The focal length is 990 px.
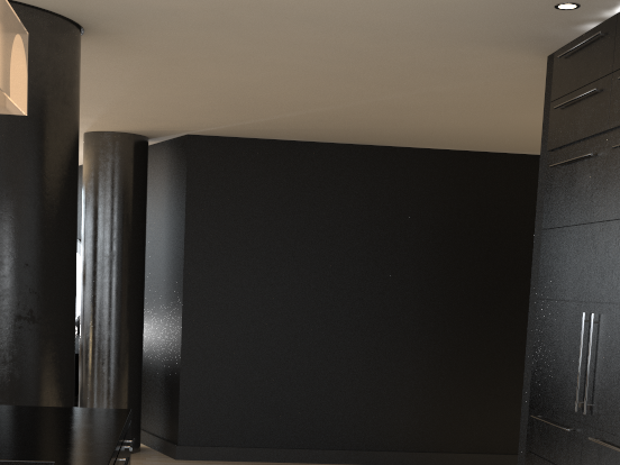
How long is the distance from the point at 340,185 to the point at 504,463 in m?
2.82

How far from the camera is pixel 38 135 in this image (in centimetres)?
467

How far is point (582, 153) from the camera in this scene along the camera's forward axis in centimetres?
460

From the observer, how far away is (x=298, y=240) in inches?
335

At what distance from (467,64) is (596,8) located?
1183 mm

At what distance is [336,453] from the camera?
844cm

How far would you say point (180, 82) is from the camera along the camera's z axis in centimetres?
628

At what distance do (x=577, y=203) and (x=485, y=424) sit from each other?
4.44 metres

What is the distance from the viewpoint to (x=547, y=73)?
519 centimetres

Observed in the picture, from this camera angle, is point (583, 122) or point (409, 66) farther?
point (409, 66)

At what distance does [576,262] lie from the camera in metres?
4.54

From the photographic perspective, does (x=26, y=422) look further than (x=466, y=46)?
No

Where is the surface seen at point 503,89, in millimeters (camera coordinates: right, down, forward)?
(1137, -823, 6099)

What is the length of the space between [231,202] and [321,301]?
1123mm

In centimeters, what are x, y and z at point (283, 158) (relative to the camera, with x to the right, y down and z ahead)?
(-22, -60, 851)

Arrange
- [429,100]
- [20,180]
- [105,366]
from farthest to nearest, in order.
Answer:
[105,366] > [429,100] > [20,180]

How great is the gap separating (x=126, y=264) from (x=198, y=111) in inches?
69.7

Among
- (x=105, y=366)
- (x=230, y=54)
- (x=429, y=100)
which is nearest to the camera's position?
(x=230, y=54)

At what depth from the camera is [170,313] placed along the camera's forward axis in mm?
8590

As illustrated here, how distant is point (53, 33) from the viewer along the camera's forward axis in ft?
15.6

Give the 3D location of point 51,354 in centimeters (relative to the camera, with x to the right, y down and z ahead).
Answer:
(-124, 58, 471)

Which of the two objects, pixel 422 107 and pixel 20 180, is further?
pixel 422 107

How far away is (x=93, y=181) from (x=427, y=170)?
2821 mm
